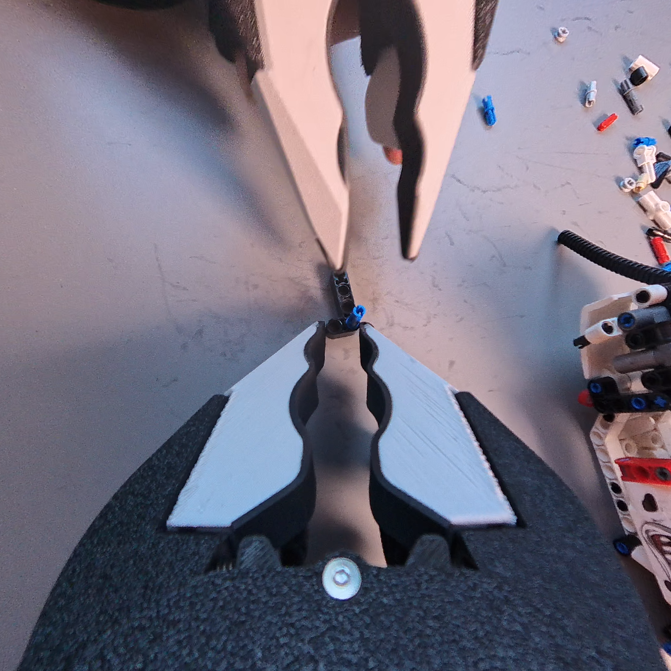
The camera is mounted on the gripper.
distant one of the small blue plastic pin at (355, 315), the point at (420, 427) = the small blue plastic pin at (355, 315)
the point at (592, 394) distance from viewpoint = 15cm
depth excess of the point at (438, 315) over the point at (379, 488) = 10cm
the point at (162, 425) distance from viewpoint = 13cm
